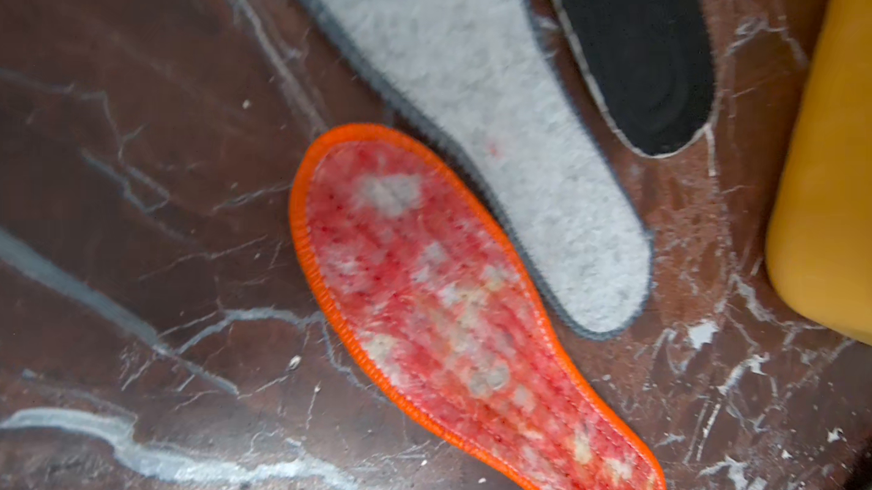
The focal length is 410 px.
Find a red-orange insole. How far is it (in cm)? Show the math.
Location: (458, 331)
Edge pixels: (395, 403), (542, 304)
Size in the image = √((542 - 395)² + (403 - 304)²) = 177 px
True size ≈ 7.1 cm
Distance from the camera = focal length · true size / size in the image = 410 · 7.1 / 177 = 16.4 cm
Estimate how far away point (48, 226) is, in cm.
12.1
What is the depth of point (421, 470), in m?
0.174
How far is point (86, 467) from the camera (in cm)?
13.2
